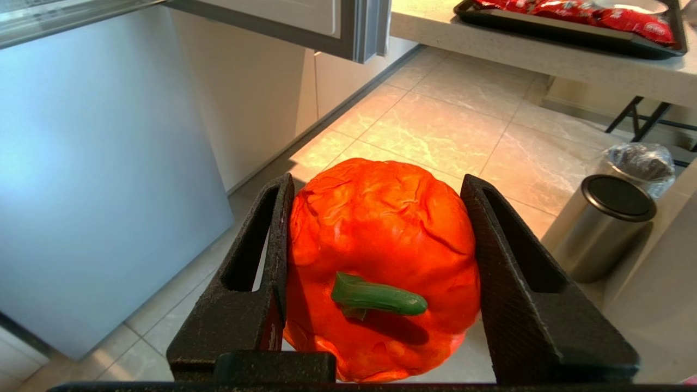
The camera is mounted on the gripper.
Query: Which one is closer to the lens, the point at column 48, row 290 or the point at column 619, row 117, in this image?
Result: the point at column 48, row 290
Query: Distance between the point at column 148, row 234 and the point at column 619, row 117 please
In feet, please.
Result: 7.2 feet
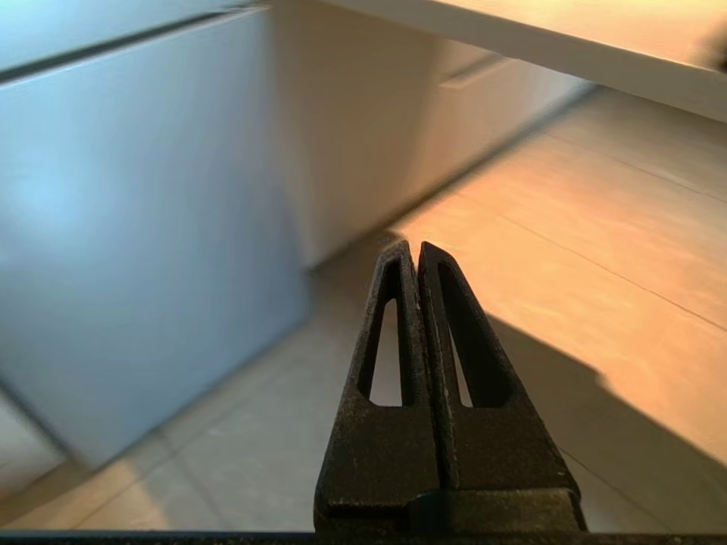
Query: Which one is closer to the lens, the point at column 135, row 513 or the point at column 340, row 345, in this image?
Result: the point at column 135, row 513
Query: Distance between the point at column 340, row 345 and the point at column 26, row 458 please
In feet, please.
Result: 2.4 feet
